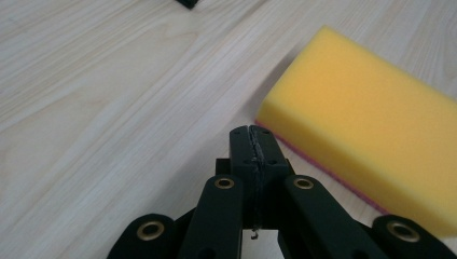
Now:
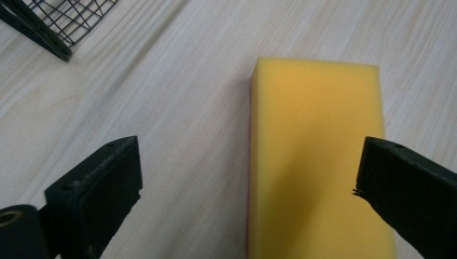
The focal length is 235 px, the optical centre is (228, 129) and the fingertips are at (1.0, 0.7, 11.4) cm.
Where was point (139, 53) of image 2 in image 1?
[247, 12]
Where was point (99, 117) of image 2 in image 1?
[213, 48]
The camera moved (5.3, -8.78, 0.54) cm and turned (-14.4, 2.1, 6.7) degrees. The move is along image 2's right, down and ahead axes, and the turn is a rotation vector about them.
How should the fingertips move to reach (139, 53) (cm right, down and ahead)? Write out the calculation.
Same point in image 1: (247, 12)
Lens distortion: small
Corrected for the turn = (247, 12) rotated by (14.4, -2.1, -6.7) degrees = (221, -75)
Shift in y = -75 - 53 = -128 px
Pixels from centre = -75 - 129 = -204 px
Depth = (focal length × move down - pixels from centre × move ahead) / shift = (235 × (-8.78) - (-204) × 0.54) / (-128) = (-2063.3 - (-110.16)) / (-128) = -1953.14 / (-128) = 15.3 cm
Right of the camera = (x - centre x) × depth / focal length = (139 - 228) × 15.3 / 235 = -5.8 cm
Down from the camera = (y - centre y) × depth / focal length = (53 - 129) × 15.3 / 235 = -4.9 cm
Offset = (right, down, depth) - fingertips = (-5.8, -4.9, 15.3) - (1.0, 0.7, 11.4) = (-6.8, -5.6, 3.9) cm
Between the fingers? no
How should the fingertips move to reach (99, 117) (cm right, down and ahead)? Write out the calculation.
Same point in image 1: (213, 48)
Lens distortion: small
Corrected for the turn = (213, 48) rotated by (14.4, -2.1, -6.7) degrees = (187, -23)
Shift in y = -23 - 117 = -140 px
Pixels from centre = -23 - 129 = -152 px
Depth = (focal length × move down - pixels from centre × move ahead) / shift = (235 × (-8.78) - (-152) × 0.54) / (-140) = (-2063.3 - (-82.08)) / (-140) = -1981.22 / (-140) = 14.2 cm
Right of the camera = (x - centre x) × depth / focal length = (99 - 228) × 14.2 / 235 = -7.8 cm
Down from the camera = (y - centre y) × depth / focal length = (117 - 129) × 14.2 / 235 = -0.7 cm
Offset = (right, down, depth) - fingertips = (-7.8, -0.7, 14.2) - (1.0, 0.7, 11.4) = (-8.8, -1.4, 2.8) cm
Between the fingers? no
